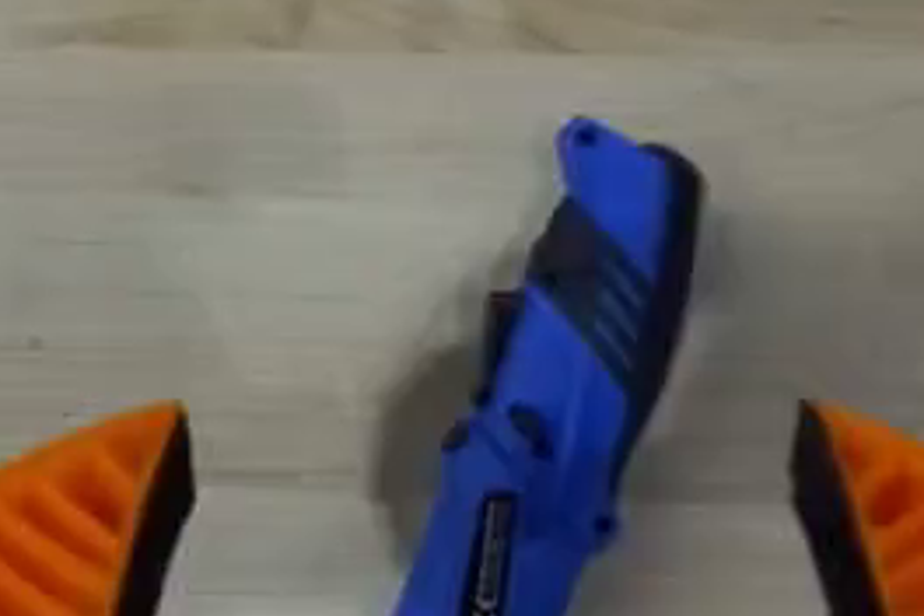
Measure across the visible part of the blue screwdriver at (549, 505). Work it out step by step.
True size ≈ 5.2 cm
Edges: (443, 468), (611, 527)
Size in pixels = √((611 − 443)² + (527 − 468)²) = 178 px
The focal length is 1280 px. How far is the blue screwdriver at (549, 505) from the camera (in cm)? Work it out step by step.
Depth = focal length × true size ÷ size in pixels = 1280 × 5.2 ÷ 178 = 37.4 cm
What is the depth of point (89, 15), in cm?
40.2
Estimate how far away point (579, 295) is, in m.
0.360
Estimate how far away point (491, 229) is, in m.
0.397
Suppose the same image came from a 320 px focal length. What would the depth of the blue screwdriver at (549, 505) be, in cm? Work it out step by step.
Depth = focal length × true size ÷ size in pixels = 320 × 5.2 ÷ 178 = 9.3 cm
